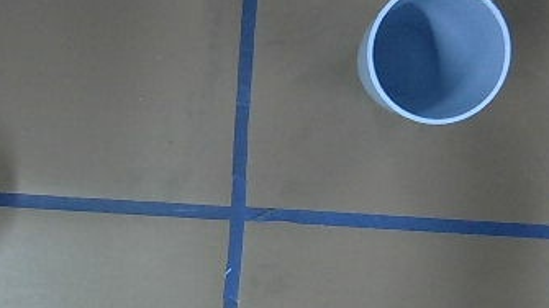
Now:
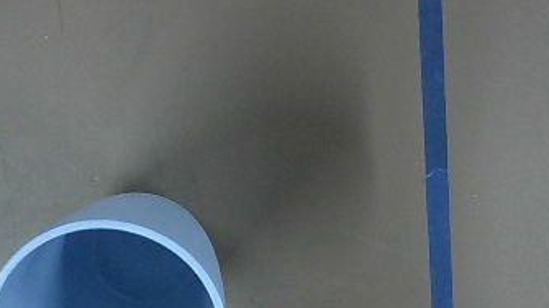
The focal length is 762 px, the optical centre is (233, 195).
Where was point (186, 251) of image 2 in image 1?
[490, 9]
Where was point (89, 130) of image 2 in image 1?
out of view
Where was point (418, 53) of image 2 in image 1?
out of view
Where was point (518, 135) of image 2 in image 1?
out of view
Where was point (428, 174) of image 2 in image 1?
out of view
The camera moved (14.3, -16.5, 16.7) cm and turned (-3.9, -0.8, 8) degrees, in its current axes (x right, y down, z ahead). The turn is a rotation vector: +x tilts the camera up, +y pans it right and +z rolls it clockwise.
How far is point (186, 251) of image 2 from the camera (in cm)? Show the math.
In image 1: (490, 9)
Lens distortion: small
With the camera's turn undone = (490, 9) rotated by (3.9, 0.8, -8) degrees = (475, -84)
Shift in y = -84 - 251 = -335 px
Pixels from centre = -84 - 195 = -279 px
Depth = (focal length * move down - pixels from centre * move ahead) / shift = (762 * (-16.5) - (-279) * 16.7) / (-335) = (-12573 - (-4659.3)) / (-335) = -7913.7 / (-335) = 23.6 cm
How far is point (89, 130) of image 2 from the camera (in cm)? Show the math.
In image 1: out of view, so can't triangulate
Depth ≈ 33.1 cm
